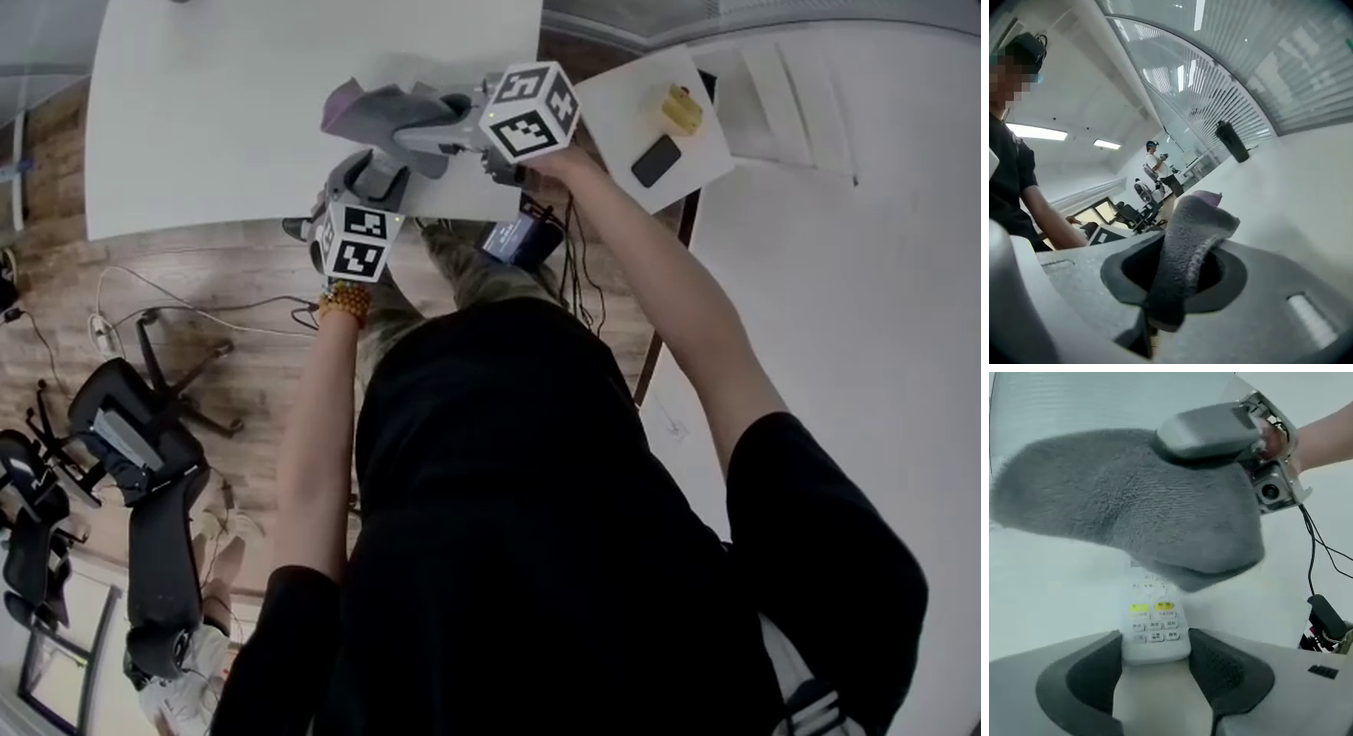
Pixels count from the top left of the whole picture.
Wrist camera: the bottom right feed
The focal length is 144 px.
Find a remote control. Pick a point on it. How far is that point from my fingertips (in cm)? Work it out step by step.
Where the fingertips would meet: pixel (1165, 631), depth ≈ 11.0 cm
Remote control: pixel (1154, 619), depth ≈ 7.5 cm
Forward = object depth − fingertip depth = 7.5 − 11.0 = -3.5 cm
Right of the fingertips ≈ -0.9 cm
Down from the fingertips ≈ -2.4 cm
Distance = √(forward² + right² + down²) = √((-3.5)² + (-0.9)² + (-2.4)²) = 4.3 cm
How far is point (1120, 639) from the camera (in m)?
0.07
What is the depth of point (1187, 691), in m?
0.08
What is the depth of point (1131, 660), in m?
0.06
